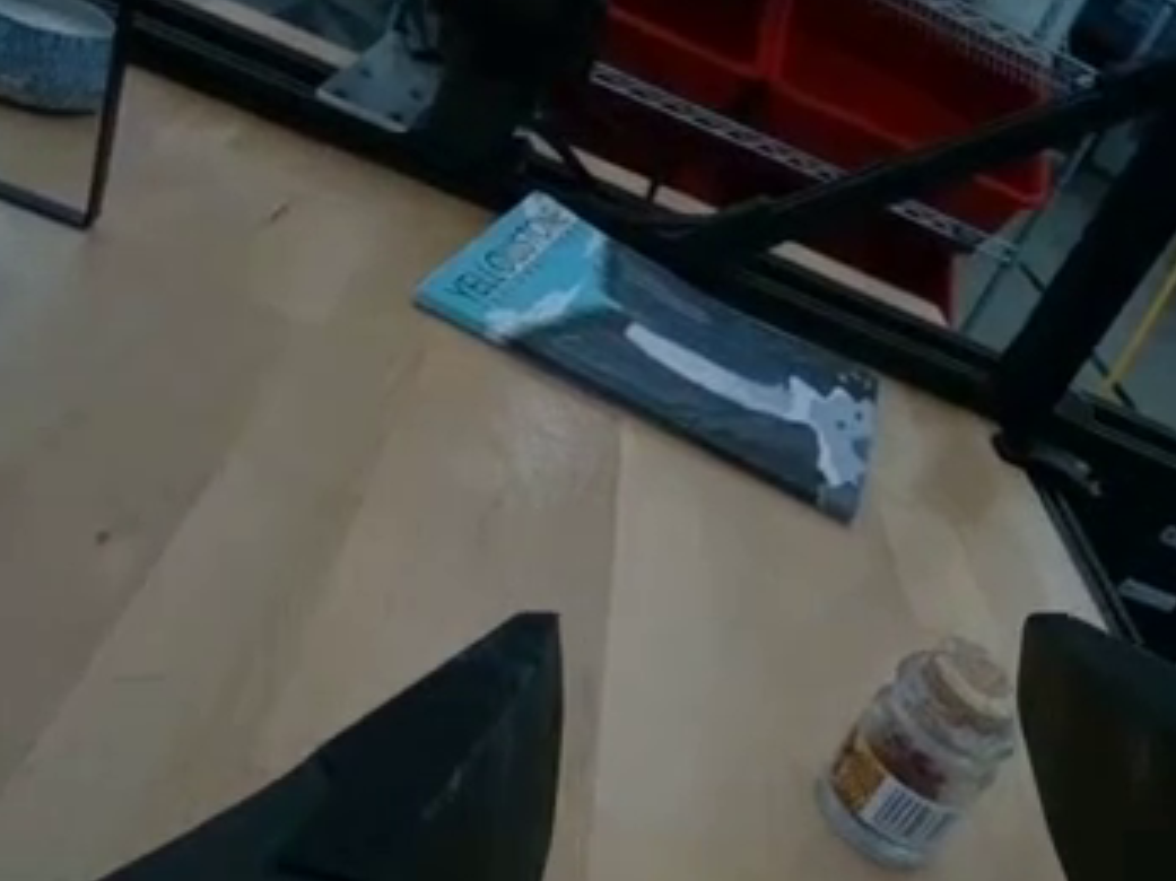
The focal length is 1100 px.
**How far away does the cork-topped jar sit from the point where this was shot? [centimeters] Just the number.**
30.5

